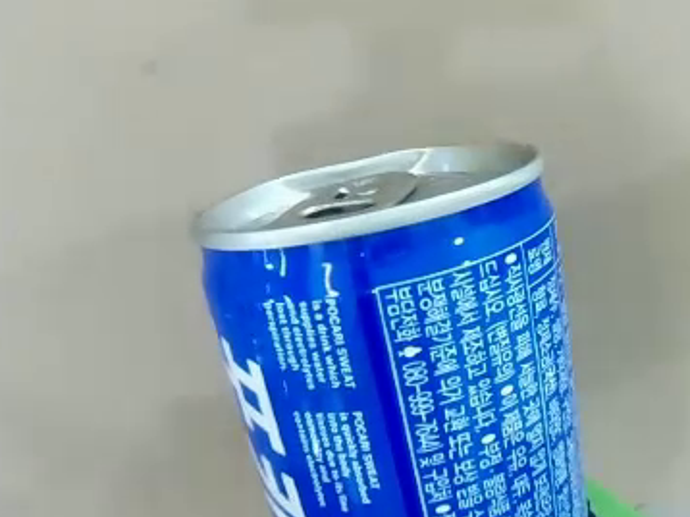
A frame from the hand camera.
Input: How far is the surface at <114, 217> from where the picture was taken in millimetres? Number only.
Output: 162
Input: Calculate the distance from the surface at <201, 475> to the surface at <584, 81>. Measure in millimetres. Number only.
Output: 141
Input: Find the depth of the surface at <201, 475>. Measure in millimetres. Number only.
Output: 182
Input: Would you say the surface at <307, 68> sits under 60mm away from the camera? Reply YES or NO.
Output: NO
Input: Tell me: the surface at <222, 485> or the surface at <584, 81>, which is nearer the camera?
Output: surface at <584, 81>
